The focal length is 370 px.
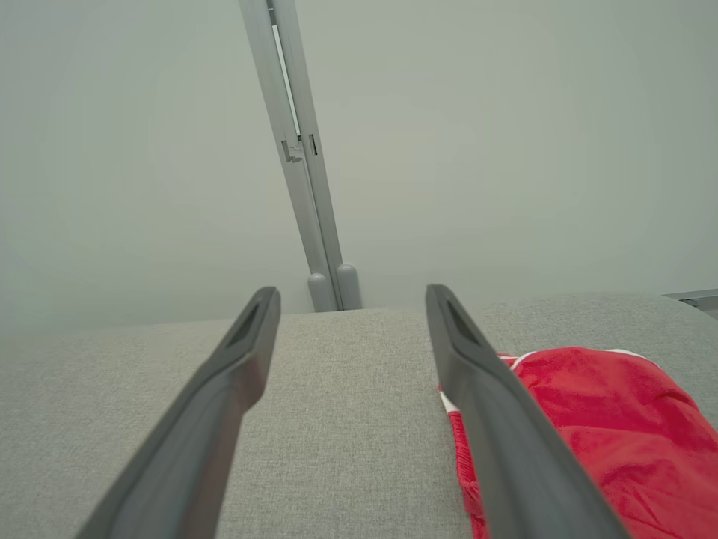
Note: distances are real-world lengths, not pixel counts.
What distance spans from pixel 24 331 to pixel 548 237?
46.51 inches

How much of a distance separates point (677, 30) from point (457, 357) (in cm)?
71.2

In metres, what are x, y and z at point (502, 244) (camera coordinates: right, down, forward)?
(0.271, -0.047, 0.708)

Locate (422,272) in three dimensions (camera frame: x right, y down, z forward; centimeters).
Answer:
(12.7, 0.7, 74.3)

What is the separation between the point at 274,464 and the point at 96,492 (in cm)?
13.8

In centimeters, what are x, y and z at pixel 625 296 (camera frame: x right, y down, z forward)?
(29.8, 3.0, 42.1)

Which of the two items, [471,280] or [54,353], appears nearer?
[54,353]

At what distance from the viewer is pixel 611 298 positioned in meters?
0.419

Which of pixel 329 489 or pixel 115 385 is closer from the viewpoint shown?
pixel 329 489

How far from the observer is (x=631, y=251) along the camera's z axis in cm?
71.5

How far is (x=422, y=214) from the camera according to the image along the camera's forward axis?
0.674 m

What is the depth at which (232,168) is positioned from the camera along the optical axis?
615mm

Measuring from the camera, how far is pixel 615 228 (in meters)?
0.689

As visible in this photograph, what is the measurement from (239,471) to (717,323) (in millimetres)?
469

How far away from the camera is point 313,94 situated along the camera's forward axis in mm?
565

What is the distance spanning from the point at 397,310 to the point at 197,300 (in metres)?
0.518

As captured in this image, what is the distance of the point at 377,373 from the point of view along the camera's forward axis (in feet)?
1.096

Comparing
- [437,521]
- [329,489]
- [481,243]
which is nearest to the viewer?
[437,521]

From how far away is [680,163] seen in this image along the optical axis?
62.3 centimetres

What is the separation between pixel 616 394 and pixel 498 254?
49.0 cm

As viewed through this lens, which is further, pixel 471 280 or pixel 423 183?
pixel 471 280

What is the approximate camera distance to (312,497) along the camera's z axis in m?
0.244

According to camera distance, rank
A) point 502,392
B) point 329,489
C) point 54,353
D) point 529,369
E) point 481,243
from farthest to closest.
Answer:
1. point 481,243
2. point 54,353
3. point 529,369
4. point 329,489
5. point 502,392
